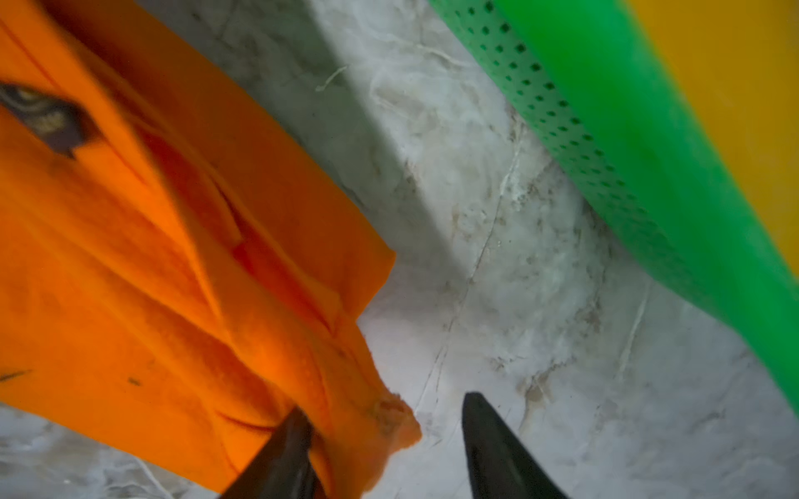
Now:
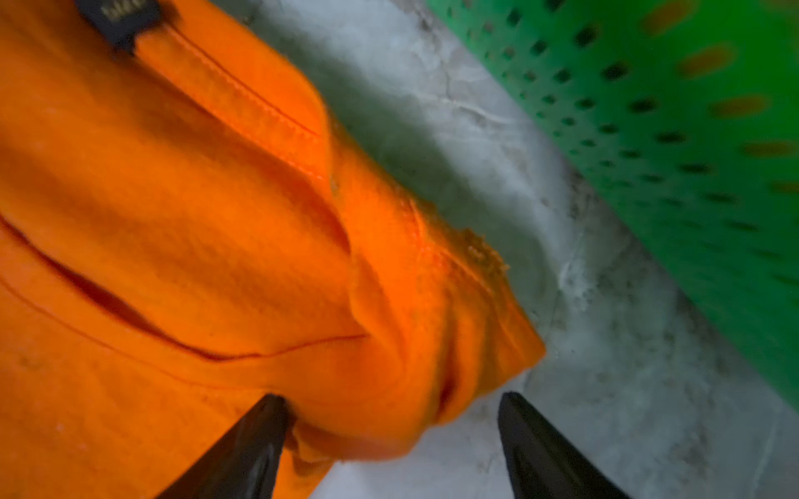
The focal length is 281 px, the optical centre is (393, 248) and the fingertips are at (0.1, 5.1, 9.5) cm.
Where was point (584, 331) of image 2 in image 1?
[518, 226]
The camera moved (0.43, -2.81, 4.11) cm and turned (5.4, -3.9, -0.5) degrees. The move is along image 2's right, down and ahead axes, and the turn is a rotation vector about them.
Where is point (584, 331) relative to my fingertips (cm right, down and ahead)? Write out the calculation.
Match in image 1: (518, 226)
Lens distortion: small, but non-square pixels can throw off triangulation
Estimated depth ≈ 11.5 cm
Right of the camera ≈ 7.8 cm
Down from the camera ≈ 3.2 cm
Offset = (right, down, depth) - fingertips = (7.8, 3.2, 11.5) - (0.1, 5.1, 9.5) = (7.7, -1.9, 2.0) cm
Is that point where the fingertips would close? no
